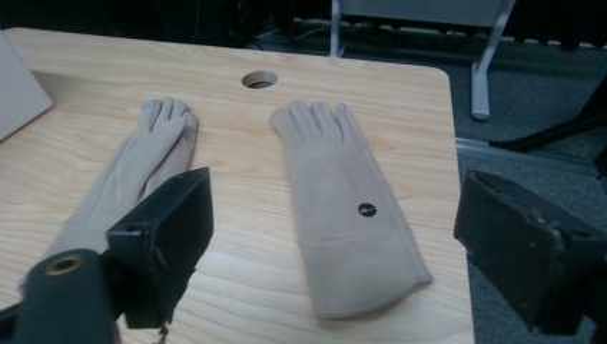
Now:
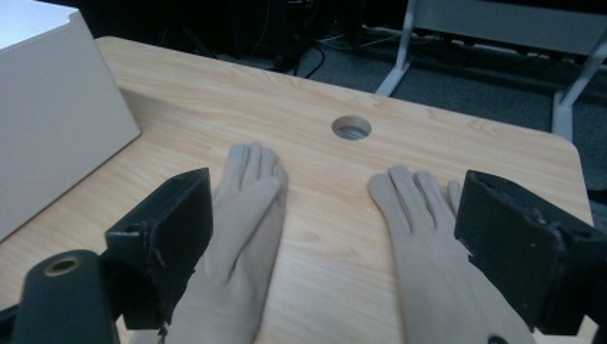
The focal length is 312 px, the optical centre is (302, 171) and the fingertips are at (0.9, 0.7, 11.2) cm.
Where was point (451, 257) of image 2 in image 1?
[332, 155]
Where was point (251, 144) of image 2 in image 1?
[163, 99]
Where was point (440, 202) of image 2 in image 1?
[328, 119]
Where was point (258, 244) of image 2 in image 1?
[166, 170]
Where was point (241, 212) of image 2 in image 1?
[150, 147]
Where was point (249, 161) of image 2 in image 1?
[161, 112]
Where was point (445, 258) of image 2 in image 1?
[328, 156]
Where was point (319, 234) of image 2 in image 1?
[226, 160]
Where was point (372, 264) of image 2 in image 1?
[271, 175]
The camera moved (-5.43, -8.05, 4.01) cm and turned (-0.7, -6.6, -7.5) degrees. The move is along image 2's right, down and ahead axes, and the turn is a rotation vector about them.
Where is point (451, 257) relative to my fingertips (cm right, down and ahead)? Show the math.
Same point in image 1: (332, 155)
Lens distortion: small
Without the rotation = (332, 155) rotated by (0.7, 6.6, 7.5) degrees = (371, 157)
Shift in y = 157 − 257 = -100 px
Pixels from centre = 157 − 171 = -14 px
Depth = (focal length × move down − pixels from centre × move ahead) / shift = (312 × (-8.05) − (-14) × 4.01) / (-100) = (-2511.6 − (-56.14)) / (-100) = -2455.46 / (-100) = 24.6 cm
Right of the camera = (x − centre x) × depth / focal length = (451 − 302) × 24.6 / 312 = 11.7 cm
Down from the camera = (y − centre y) × depth / focal length = (257 − 171) × 24.6 / 312 = 6.8 cm
Offset = (right, down, depth) − fingertips = (11.7, 6.8, 24.6) − (0.9, 0.7, 11.2) = (10.8, 6.1, 13.4) cm
Between the fingers? no
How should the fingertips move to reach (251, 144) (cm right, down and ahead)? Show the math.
Same point in image 1: (163, 99)
Lens distortion: small
Without the rotation = (163, 99) rotated by (0.7, 6.6, 7.5) degrees = (214, 83)
Shift in y = 83 − 144 = -61 px
Pixels from centre = 83 − 171 = -88 px
Depth = (focal length × move down − pixels from centre × move ahead) / shift = (312 × (-8.05) − (-88) × 4.01) / (-61) = (-2511.6 − (-352.88)) / (-61) = -2158.72 / (-61) = 35.4 cm
Right of the camera = (x − centre x) × depth / focal length = (251 − 302) × 35.4 / 312 = -5.8 cm
Down from the camera = (y − centre y) × depth / focal length = (144 − 171) × 35.4 / 312 = -3.1 cm
Offset = (right, down, depth) − fingertips = (-5.8, -3.1, 35.4) − (0.9, 0.7, 11.2) = (-6.7, -3.8, 24.2) cm
Between the fingers? no
